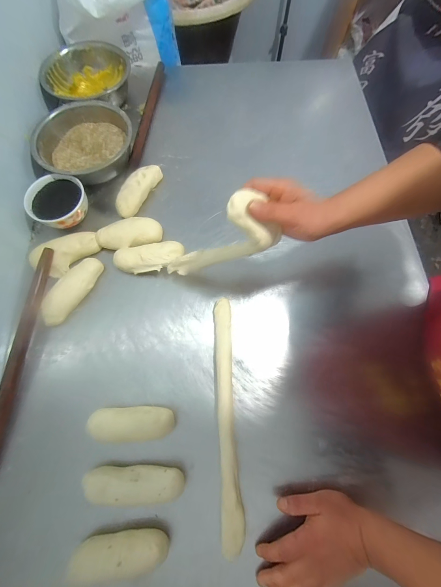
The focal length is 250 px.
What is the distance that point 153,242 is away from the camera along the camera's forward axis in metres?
0.50

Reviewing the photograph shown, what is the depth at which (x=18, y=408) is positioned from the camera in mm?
428

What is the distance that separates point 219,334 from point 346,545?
1.082 ft

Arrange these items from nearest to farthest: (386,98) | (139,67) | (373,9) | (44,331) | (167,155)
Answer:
(44,331) → (167,155) → (139,67) → (373,9) → (386,98)

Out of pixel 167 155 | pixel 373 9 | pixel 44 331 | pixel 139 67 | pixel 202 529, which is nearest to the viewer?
pixel 202 529

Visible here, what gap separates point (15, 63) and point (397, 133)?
1.65 metres

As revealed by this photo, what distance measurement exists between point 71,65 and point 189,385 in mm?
825

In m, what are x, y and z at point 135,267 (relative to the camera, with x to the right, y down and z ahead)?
(-0.159, -0.049, 0.471)

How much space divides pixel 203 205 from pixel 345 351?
419mm

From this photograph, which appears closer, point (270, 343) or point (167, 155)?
point (270, 343)

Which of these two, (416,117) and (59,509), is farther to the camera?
(416,117)

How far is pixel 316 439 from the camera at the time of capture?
16.01 inches

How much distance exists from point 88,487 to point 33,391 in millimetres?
194

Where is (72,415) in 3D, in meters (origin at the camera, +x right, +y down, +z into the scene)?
(-0.258, 0.213, 0.437)

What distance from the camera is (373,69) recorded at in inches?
43.83

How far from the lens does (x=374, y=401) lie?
427 millimetres

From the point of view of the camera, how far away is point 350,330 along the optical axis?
471mm

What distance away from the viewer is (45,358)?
1.475ft

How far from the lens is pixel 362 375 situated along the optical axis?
450 mm

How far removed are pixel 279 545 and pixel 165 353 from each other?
12.32 inches

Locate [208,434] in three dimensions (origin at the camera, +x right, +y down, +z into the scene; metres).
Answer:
(-0.020, 0.232, 0.413)

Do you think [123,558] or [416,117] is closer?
[123,558]

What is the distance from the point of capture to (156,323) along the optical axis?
46.2cm
